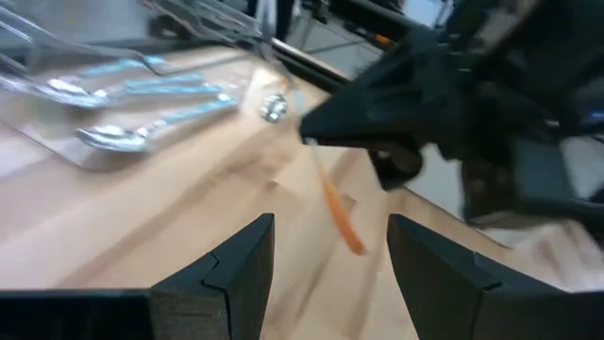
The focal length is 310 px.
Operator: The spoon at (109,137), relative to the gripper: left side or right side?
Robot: To center on the spoon at (109,137), the arm must translate left.
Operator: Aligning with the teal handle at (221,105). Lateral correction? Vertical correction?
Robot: In the wrist camera view, aligning the jaws with the teal handle at (221,105) takes a move of 11.8 centimetres left and 0.3 centimetres up.
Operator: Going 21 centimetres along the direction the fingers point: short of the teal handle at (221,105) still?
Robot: yes
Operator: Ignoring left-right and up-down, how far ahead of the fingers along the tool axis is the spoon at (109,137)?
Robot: The along-axis distance from the fingertips to the spoon at (109,137) works out to 15.8 centimetres.
